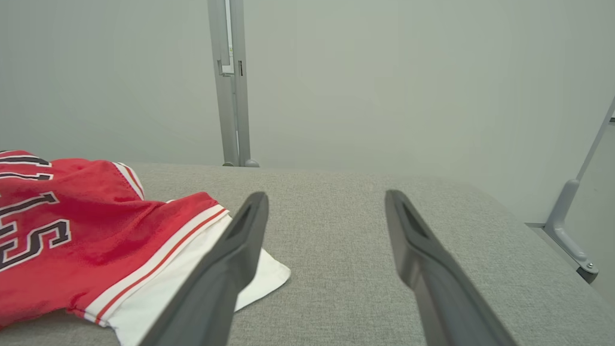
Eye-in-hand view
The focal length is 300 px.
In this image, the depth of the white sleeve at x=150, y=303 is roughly 231 mm.
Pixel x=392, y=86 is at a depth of 699 mm.
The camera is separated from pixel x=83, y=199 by 255 mm.
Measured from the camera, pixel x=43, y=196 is 243 mm away.
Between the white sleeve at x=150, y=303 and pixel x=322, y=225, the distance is 189 mm.
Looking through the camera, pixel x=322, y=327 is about 236 mm away.
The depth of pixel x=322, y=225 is 350 mm.
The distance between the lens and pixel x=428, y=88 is 703 mm.
